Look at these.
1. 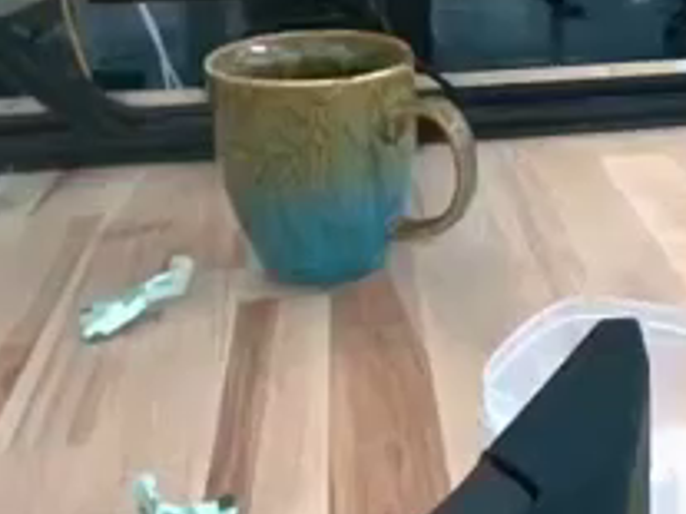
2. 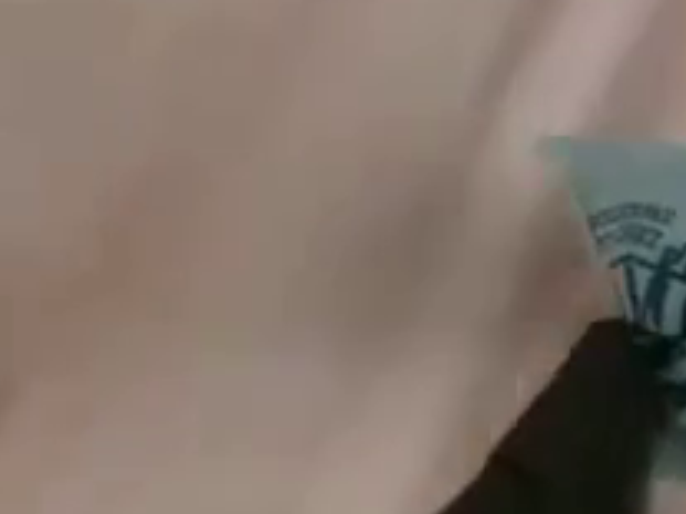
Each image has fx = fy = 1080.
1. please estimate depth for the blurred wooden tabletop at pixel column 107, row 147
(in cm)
about 12.9 cm
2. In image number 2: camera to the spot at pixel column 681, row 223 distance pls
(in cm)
about 10.5 cm
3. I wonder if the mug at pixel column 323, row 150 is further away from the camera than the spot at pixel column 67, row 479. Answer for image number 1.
yes
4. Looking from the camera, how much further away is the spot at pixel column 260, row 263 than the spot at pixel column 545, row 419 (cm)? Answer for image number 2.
about 4.6 cm
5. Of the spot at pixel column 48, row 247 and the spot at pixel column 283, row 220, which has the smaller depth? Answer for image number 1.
the spot at pixel column 283, row 220
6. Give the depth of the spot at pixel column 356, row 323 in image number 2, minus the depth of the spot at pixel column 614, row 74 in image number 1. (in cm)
-72.1 cm
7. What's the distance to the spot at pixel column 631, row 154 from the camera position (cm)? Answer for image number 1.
about 71.1 cm
